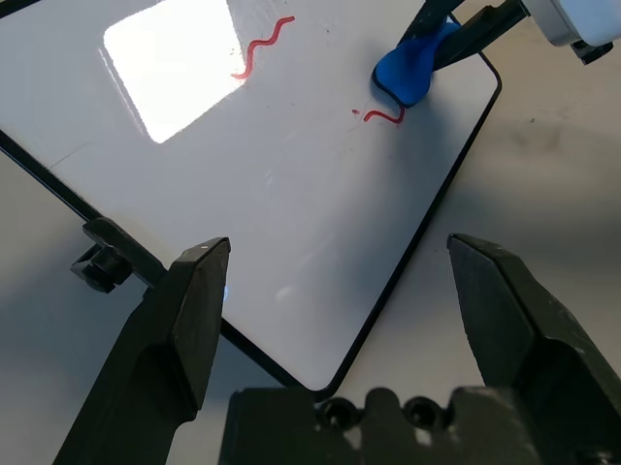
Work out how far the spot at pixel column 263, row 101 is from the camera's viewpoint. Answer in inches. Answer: approx. 3.9 in
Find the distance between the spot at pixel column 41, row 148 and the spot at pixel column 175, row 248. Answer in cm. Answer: approx. 3.0 cm
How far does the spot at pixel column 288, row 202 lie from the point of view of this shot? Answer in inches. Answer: approx. 3.9 in
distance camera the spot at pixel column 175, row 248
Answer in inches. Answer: approx. 3.2 in
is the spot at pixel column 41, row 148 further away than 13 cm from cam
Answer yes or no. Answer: no
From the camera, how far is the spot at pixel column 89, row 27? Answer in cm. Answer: approx. 7.8 cm
